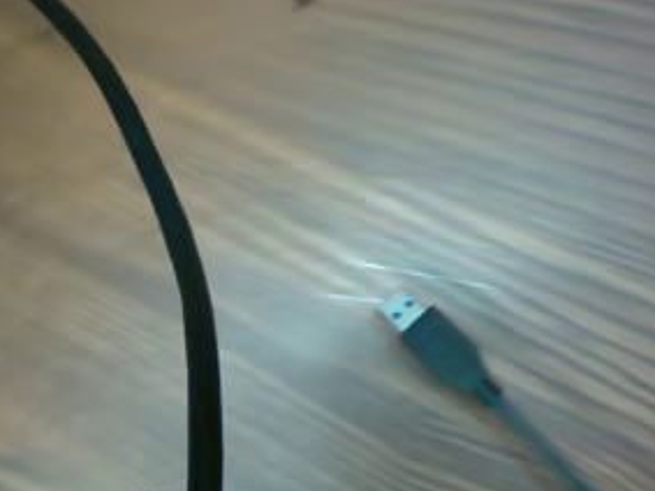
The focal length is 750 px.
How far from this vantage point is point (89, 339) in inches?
11.65

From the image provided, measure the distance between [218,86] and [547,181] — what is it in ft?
0.429

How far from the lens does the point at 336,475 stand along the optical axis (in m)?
0.283

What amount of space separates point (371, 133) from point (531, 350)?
0.327ft

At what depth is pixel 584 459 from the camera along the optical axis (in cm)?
27.8

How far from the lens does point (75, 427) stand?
0.292 metres

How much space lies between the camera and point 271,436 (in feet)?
0.940

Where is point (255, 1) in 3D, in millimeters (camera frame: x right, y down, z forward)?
(-30, -99, 306)

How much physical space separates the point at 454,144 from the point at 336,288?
70 mm

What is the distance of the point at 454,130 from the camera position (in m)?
0.294

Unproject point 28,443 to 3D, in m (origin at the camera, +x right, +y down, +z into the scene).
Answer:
(-0.123, 0.082, 0.293)

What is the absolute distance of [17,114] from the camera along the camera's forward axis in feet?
1.014

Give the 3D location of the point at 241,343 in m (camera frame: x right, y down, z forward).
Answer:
(-0.034, 0.038, 0.291)

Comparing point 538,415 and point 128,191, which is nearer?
point 538,415

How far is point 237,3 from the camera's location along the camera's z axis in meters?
0.307

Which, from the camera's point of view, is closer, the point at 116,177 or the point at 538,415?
the point at 538,415

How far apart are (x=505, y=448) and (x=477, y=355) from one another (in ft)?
0.112

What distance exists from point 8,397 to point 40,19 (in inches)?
6.41

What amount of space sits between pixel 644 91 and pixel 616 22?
0.028 m

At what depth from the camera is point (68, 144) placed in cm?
30.6
